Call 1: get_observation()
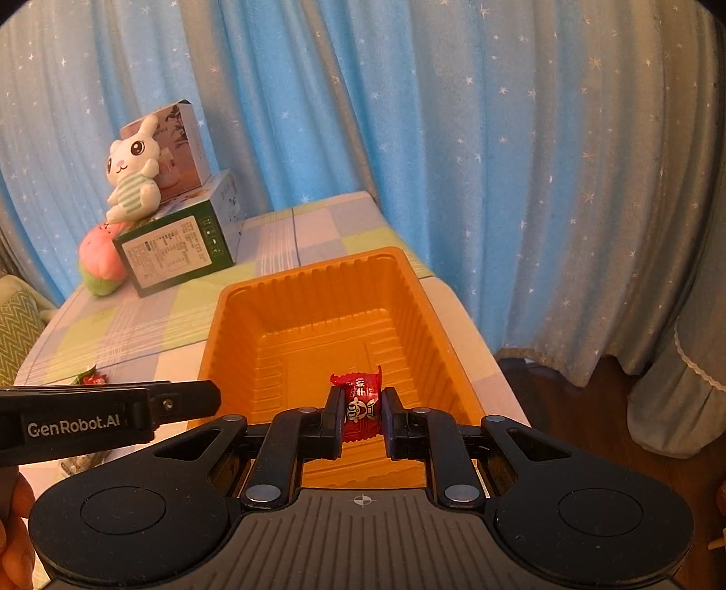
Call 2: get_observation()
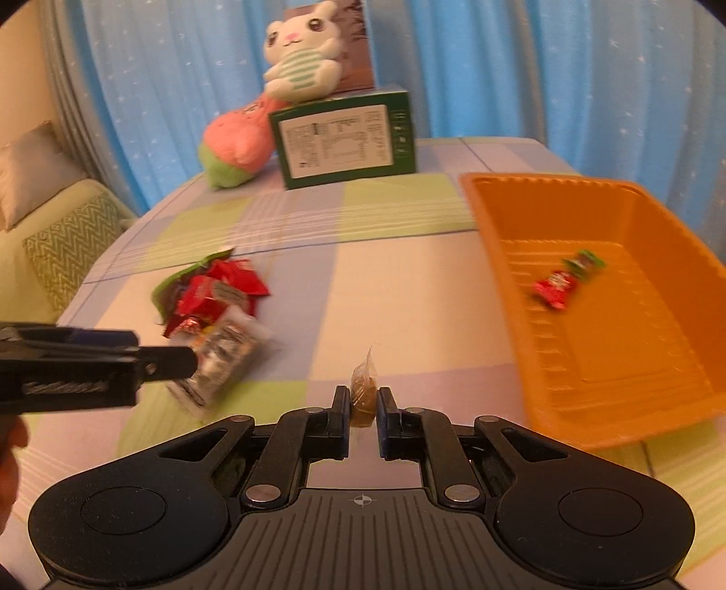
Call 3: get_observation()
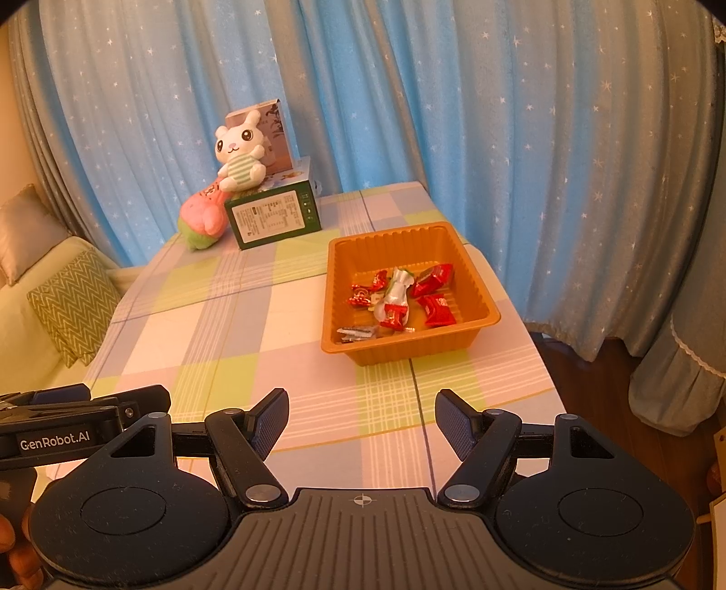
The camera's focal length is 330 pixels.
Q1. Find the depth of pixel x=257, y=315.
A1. 579 mm

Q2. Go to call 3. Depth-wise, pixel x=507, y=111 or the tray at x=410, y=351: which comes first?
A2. the tray at x=410, y=351

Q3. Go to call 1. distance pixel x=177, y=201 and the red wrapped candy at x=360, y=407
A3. 581 mm

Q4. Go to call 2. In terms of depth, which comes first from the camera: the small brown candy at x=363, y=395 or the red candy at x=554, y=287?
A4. the small brown candy

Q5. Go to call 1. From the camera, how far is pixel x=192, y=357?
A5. 397 mm

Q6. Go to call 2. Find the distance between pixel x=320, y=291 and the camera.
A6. 303 mm

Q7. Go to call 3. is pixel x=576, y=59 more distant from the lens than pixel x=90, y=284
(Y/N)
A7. N

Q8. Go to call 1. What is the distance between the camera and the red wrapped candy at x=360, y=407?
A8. 132 mm

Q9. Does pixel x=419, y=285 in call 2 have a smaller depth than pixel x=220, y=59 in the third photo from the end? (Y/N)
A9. Y

